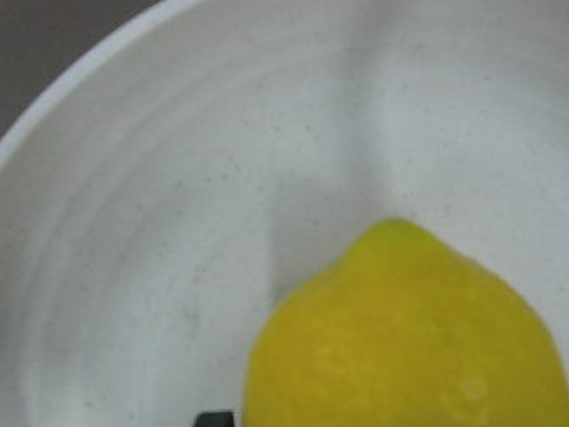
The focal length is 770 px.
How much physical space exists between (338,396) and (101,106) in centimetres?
6.7

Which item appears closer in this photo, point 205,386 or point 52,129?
point 52,129

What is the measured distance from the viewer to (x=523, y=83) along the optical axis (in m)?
0.157

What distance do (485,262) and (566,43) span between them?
5.0 cm

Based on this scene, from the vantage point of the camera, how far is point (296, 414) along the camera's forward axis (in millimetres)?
131

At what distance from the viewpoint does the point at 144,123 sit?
5.97 inches

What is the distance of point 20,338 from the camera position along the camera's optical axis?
0.163 m

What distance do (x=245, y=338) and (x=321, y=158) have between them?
43 mm

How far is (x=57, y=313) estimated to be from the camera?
0.541 ft

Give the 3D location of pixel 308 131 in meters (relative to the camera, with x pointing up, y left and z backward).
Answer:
(0.017, -0.005, -0.161)

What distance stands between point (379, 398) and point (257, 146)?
0.199 feet

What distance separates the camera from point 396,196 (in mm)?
165

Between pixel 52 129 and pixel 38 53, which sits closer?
pixel 52 129

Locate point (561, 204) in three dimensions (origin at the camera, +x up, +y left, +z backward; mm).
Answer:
(2, -61, -166)

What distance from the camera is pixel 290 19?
144 mm

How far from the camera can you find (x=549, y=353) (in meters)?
0.129

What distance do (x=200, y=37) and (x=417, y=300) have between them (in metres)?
0.061

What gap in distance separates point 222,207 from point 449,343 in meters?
0.061

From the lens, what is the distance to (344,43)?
152 millimetres

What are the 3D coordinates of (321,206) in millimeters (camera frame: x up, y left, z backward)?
(2, -8, -165)

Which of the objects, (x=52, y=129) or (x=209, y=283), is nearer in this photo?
(x=52, y=129)
